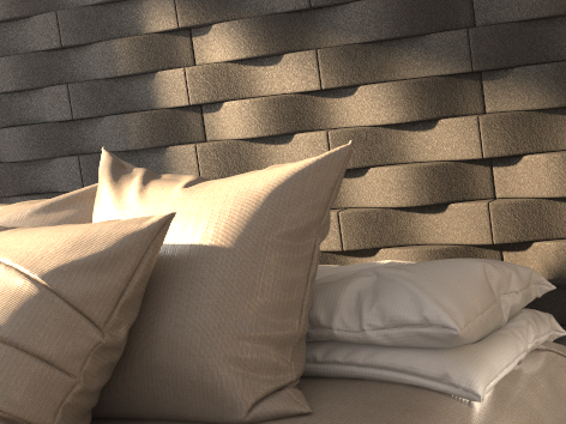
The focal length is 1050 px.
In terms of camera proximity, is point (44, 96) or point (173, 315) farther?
point (44, 96)

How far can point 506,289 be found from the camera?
2.21 meters

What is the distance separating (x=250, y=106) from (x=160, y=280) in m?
0.77

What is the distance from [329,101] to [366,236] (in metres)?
0.35

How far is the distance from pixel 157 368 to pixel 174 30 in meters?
1.12

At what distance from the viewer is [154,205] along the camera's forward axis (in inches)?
83.9

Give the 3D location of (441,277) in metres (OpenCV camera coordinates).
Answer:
(0.32, 0.13, 2.11)

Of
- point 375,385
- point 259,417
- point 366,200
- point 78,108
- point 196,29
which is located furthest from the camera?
point 78,108

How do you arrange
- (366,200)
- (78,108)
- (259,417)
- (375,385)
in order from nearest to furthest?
(259,417), (375,385), (366,200), (78,108)

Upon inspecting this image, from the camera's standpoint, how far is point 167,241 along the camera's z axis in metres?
2.06

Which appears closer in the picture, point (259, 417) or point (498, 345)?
point (259, 417)

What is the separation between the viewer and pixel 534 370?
2.12m

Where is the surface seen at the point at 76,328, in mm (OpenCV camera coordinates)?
(-348, 199, 1896)

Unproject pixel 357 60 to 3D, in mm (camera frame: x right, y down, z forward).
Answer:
(179, -363, 2515)

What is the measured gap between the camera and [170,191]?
215 cm

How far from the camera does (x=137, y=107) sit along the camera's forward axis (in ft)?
9.61

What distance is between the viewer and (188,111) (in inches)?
112

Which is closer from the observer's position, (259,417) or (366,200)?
(259,417)

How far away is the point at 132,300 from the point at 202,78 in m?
0.94

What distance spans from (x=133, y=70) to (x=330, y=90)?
575 mm

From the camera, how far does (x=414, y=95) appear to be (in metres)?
2.43

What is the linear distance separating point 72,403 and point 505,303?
2.93 feet

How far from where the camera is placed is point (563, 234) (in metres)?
2.32
